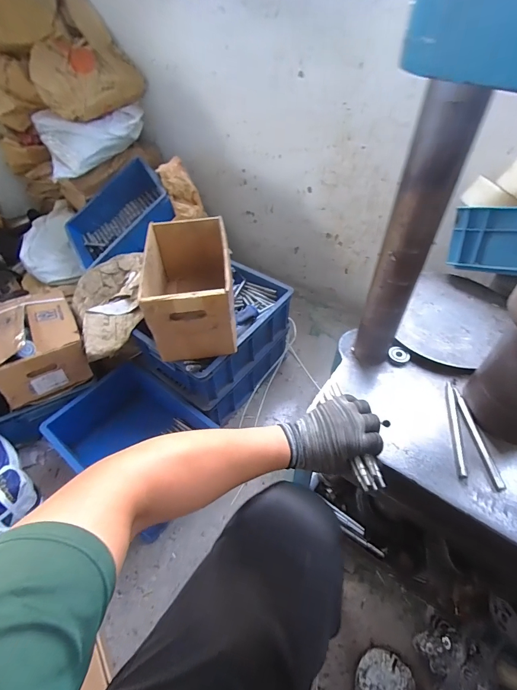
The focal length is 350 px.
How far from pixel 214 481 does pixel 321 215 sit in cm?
104.6

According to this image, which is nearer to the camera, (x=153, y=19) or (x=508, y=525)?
(x=508, y=525)

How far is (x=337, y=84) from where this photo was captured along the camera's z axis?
92.8 cm

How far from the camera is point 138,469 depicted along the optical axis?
35.5 centimetres

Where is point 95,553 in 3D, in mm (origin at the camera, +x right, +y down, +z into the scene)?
(-128, 164, 273)

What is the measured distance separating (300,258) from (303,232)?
10.3cm

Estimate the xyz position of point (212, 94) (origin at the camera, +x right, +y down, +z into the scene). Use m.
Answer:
(-0.149, -0.810, 1.119)

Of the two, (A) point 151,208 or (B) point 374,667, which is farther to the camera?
(A) point 151,208

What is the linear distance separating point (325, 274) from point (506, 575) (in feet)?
3.290

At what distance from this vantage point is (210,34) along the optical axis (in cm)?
101.9

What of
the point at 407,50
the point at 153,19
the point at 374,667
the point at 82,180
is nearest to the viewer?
the point at 407,50

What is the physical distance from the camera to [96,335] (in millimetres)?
917

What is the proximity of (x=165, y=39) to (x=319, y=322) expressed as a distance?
1.056m

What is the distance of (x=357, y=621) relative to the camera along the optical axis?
0.734 meters

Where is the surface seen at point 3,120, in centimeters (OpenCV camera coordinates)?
(-95.4, -83.9, 129.1)

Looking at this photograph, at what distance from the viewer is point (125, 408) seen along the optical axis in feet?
3.337

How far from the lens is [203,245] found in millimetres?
937

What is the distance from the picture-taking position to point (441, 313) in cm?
68.8

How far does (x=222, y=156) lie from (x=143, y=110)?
357 mm

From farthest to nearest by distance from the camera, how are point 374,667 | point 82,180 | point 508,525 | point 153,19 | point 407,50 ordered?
point 82,180, point 153,19, point 374,667, point 508,525, point 407,50

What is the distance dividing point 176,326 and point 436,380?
0.520 meters

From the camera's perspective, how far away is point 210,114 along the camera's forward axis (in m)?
1.165

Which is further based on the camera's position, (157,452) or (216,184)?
(216,184)
